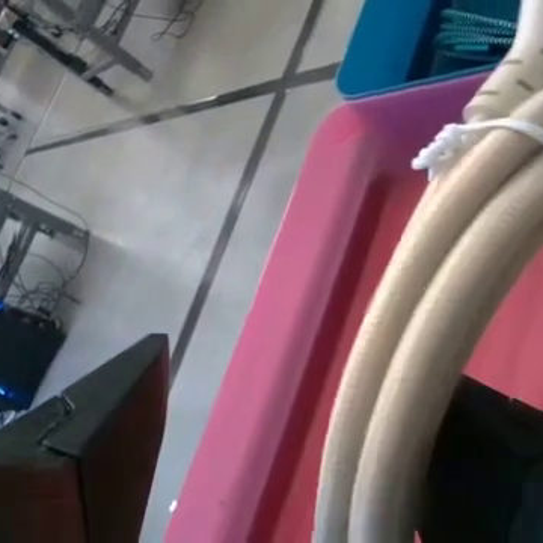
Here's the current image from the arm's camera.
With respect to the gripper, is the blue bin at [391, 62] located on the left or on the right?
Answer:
right
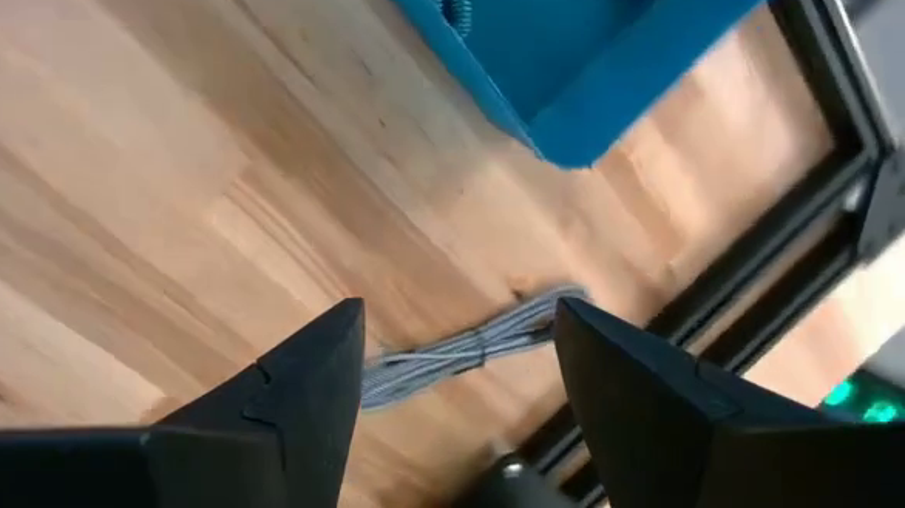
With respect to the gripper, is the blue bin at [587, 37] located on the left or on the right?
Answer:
right
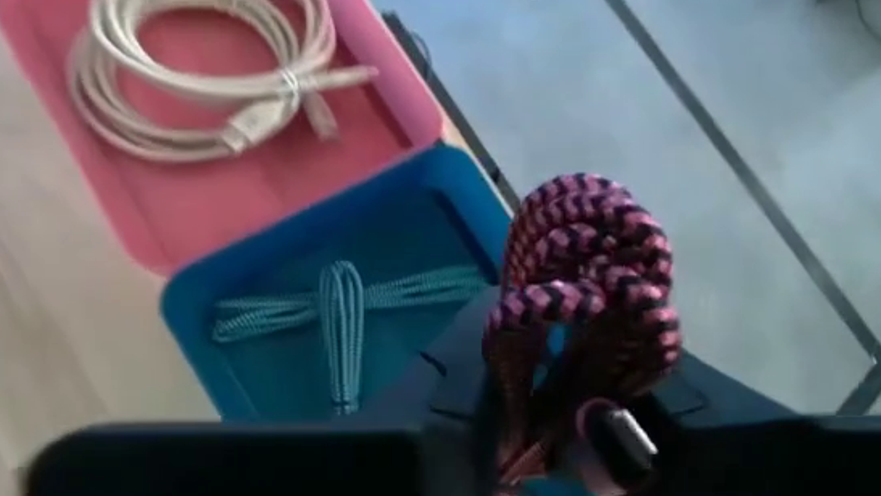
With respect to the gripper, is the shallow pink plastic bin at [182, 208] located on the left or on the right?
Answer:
left
